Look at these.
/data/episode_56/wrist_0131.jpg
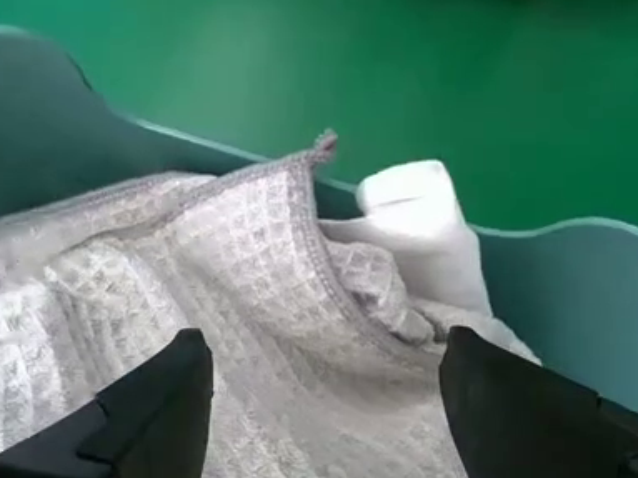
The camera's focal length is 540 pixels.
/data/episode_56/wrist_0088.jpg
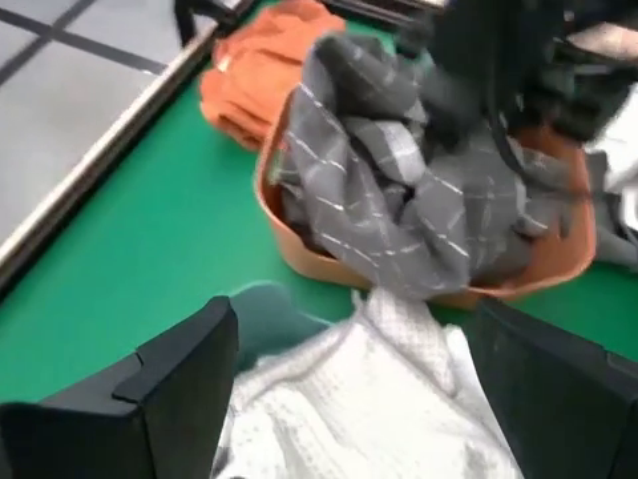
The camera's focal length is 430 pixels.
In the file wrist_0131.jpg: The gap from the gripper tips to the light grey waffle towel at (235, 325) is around 2.6 in.
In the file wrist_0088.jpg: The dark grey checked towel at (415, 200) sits 8.7 in from the gripper's fingertips.
